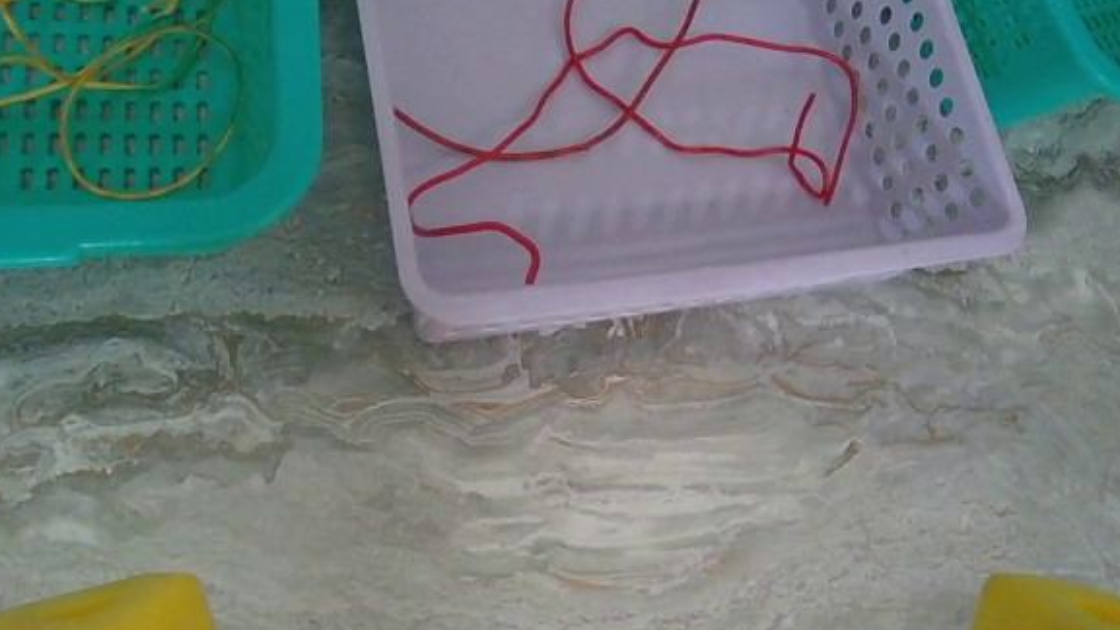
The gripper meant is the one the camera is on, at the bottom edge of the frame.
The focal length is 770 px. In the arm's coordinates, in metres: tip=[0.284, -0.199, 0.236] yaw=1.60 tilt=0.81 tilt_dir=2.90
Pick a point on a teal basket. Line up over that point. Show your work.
Teal basket: pixel (18, 212)
Spot straight below the gripper: (441, 597)
Error right in the image ≈ -0.121 m
Error up in the image ≈ 0.095 m
Image right, in the arm's axes = (cos(yaw), sin(yaw)) = (cos(1.60), sin(1.60)) = (-0.029, 1.000)
Image up, in the arm's axes = (-sin(yaw), cos(yaw)) = (-1.000, -0.029)
Move = error right × image right + error up × image up = -0.121 × (-0.029, 1.000) + 0.095 × (-1.000, -0.029) = (-0.091, -0.124) m
Goal = tip + move = (0.284, -0.199) + (-0.091, -0.124) = (0.193, -0.323) m
Distance to move = √((-0.091)² + (-0.124)²) = 0.154 m
Lined up before the move (within 0.02 m)? 0.154 ≥ 0.02, so no
